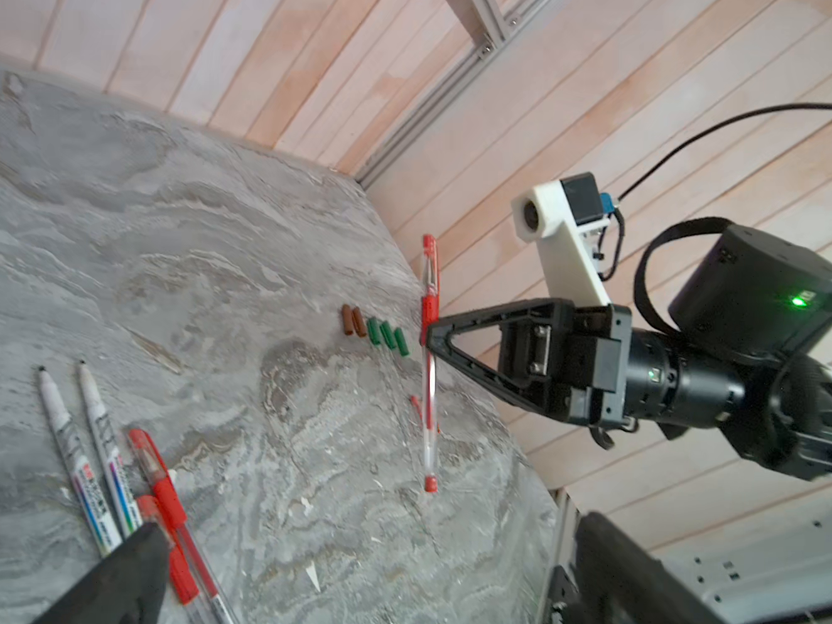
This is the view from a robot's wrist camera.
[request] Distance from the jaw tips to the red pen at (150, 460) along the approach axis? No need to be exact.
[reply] 138 millimeters
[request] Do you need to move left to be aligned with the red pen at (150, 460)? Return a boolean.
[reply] true
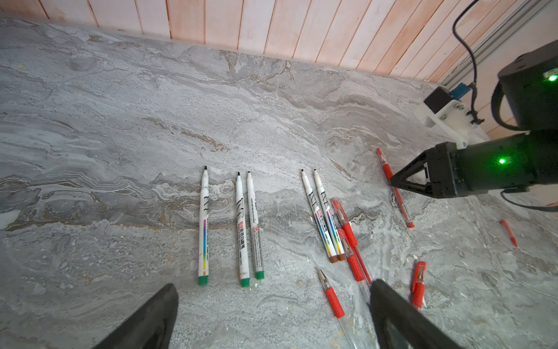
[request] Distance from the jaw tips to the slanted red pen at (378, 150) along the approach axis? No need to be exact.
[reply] 306 millimeters
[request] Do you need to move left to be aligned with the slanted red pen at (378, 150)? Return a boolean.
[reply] false
